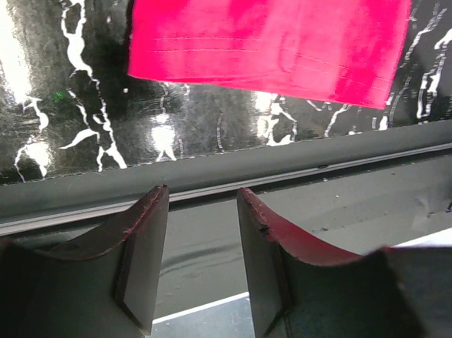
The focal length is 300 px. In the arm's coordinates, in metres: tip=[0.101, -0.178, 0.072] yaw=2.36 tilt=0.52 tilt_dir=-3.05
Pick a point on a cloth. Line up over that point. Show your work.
Cloth: pixel (317, 34)
Going straight down, the gripper lands at: (170, 142)
Error right in the image: about 0.095 m
Error up in the image: about 0.068 m
Image right, in the arm's axes = (cos(yaw), sin(yaw)) = (cos(2.36), sin(2.36)) = (-0.710, 0.704)
Image up, in the arm's axes = (-sin(yaw), cos(yaw)) = (-0.704, -0.710)
Move = error right * image right + error up * image up = 0.095 * (-0.710, 0.704) + 0.068 * (-0.704, -0.710) = (-0.115, 0.019) m
Goal = tip + move = (0.101, -0.178) + (-0.115, 0.019) = (-0.014, -0.159) m
Length of the move = sqrt((-0.115)^2 + 0.019^2) = 0.117 m
Lined up before moving (within 0.02 m)? 0.117 >= 0.02, so no
